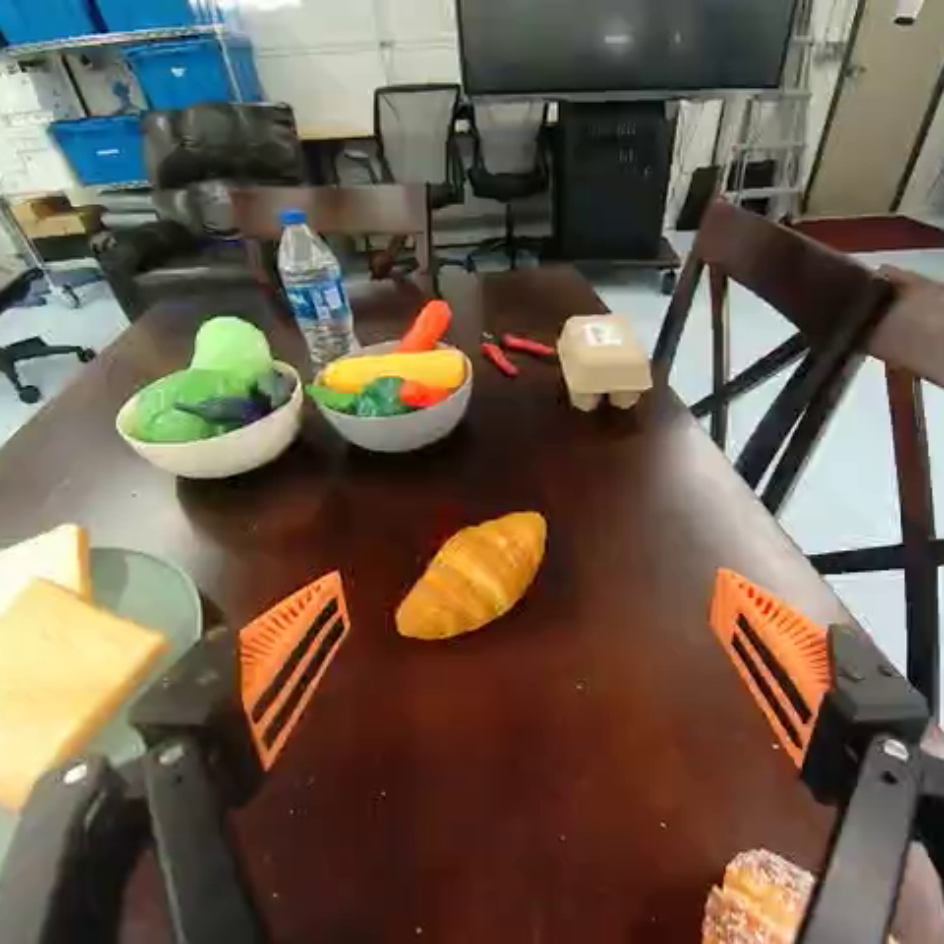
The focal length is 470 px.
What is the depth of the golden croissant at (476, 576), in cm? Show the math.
Actual span: about 12.2 cm
Edges: (424, 638), (532, 512)
Span in the image = sqrt((532 - 424)^2 + (638 - 512)^2) = 166 px
Depth = focal length * actual span / span in the image = 470 * 12.2 / 166 = 34.5 cm
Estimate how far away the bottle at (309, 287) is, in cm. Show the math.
Actual span: about 5.8 cm
Edges: (288, 295), (340, 277)
Span in the image = sqrt((340 - 288)^2 + (295 - 277)^2) = 55 px
Depth = focal length * actual span / span in the image = 470 * 5.8 / 55 = 49.6 cm
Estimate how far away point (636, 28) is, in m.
2.191
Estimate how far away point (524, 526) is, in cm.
36.5
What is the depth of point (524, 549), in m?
0.355
